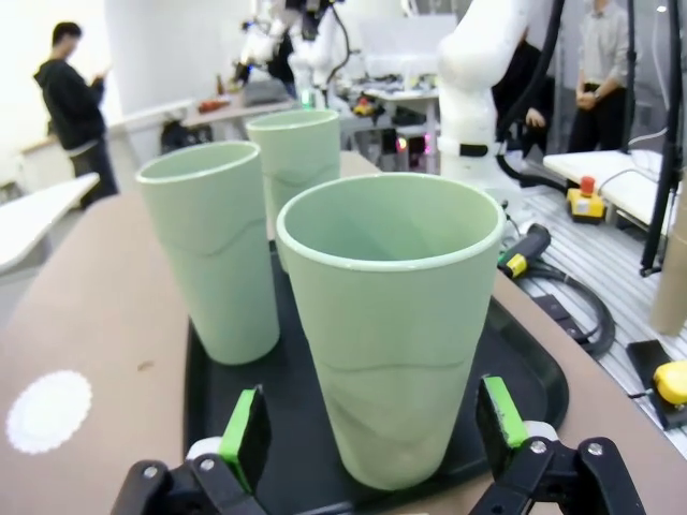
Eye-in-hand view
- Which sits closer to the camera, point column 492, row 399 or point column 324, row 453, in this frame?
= point column 492, row 399
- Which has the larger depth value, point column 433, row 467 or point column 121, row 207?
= point column 121, row 207
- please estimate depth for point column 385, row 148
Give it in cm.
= 217.8
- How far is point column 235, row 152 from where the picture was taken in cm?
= 27.4
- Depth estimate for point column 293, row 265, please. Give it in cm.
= 13.0
